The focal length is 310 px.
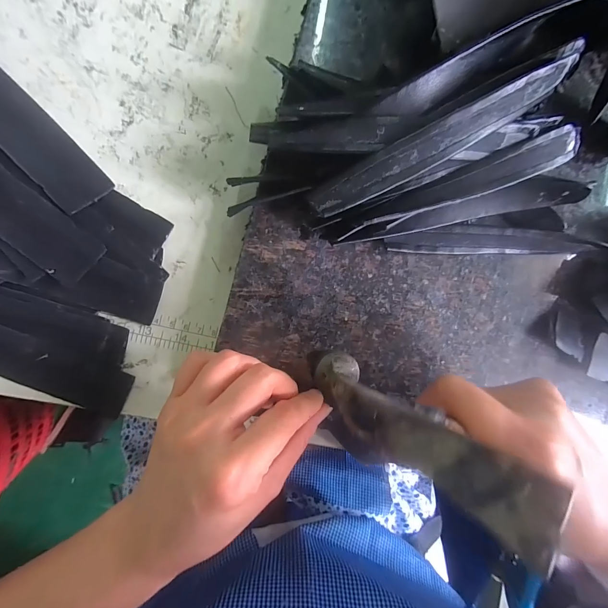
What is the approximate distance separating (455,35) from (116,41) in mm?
224

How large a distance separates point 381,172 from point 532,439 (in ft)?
0.505

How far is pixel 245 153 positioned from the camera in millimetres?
231

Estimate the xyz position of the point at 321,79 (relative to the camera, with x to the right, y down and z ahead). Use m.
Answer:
(0.011, -0.144, 0.202)

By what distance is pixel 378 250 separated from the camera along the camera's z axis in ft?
0.753

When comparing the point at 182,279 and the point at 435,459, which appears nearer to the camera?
the point at 435,459

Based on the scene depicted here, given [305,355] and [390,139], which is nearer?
[390,139]

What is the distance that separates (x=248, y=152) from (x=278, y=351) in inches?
5.81

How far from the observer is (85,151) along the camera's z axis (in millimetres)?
213

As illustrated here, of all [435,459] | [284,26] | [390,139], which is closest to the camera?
[435,459]

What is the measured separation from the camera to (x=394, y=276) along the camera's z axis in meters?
0.233

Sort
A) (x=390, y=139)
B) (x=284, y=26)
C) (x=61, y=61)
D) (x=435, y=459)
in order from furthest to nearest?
(x=284, y=26)
(x=61, y=61)
(x=390, y=139)
(x=435, y=459)

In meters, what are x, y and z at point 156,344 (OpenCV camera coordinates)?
(-0.107, 0.029, 0.228)

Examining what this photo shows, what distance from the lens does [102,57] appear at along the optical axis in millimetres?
213

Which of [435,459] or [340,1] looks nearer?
[435,459]

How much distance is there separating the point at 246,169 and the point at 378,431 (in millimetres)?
198

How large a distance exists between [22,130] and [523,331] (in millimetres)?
384

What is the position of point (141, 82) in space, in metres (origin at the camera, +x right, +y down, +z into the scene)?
(-0.113, -0.153, 0.218)

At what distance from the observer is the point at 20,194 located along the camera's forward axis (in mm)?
198

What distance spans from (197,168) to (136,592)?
26.5 cm

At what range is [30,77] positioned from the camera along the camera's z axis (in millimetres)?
205

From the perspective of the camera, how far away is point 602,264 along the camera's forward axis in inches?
9.89

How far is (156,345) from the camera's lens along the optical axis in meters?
0.228
